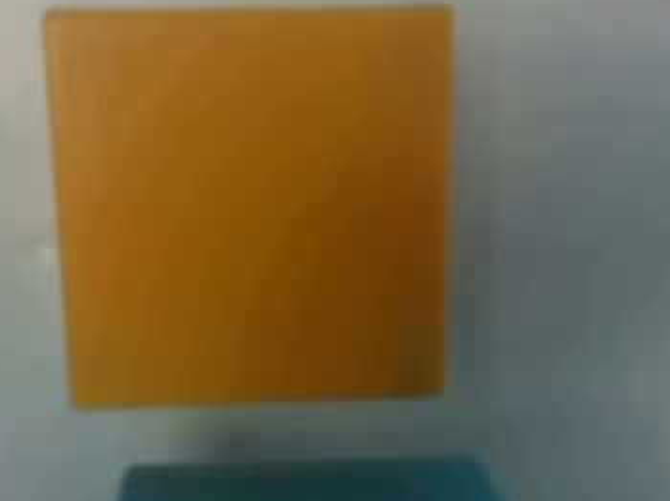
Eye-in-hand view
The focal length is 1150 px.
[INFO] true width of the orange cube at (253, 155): 0.038 m
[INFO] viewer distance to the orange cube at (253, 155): 0.112 m
